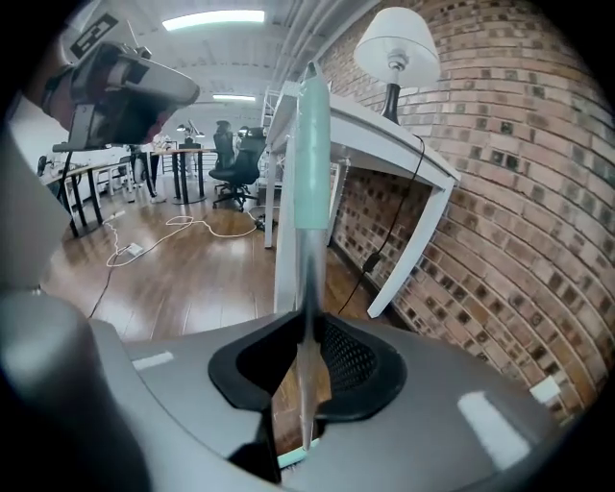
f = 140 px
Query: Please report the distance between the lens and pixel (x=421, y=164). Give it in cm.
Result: I'd estimate 28.2 cm.
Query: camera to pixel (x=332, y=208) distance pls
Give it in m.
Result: Looks like 1.104 m.
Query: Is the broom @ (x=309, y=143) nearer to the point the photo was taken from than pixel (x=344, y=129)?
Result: Yes
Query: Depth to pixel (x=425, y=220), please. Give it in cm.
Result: Around 43.8 cm.
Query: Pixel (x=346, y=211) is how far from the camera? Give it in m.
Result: I'd say 1.051 m.
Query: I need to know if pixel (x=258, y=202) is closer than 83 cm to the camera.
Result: No
